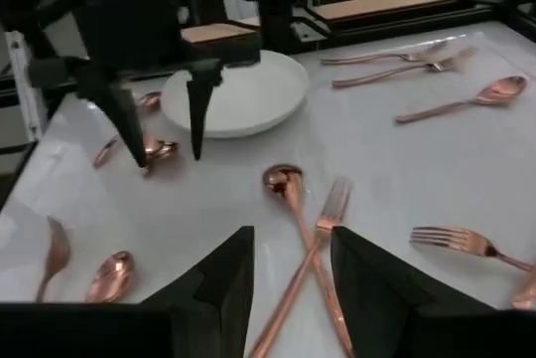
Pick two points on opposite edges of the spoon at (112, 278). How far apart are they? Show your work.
Real size ≈ 3.1 cm
Opposite edges: (97, 272), (129, 286)
Apparent size = √((129 − 97)² + (286 − 272)²) = 35 px
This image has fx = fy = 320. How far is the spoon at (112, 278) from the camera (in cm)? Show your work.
Depth = focal length × real size ÷ apparent size = 320 × 3.1 ÷ 35 = 28.3 cm
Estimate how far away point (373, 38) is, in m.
0.517
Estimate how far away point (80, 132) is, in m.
0.434
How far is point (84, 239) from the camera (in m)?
0.315
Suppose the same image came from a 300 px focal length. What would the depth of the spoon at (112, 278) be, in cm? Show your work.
Depth = focal length × real size ÷ apparent size = 300 × 3.1 ÷ 35 = 26.6 cm
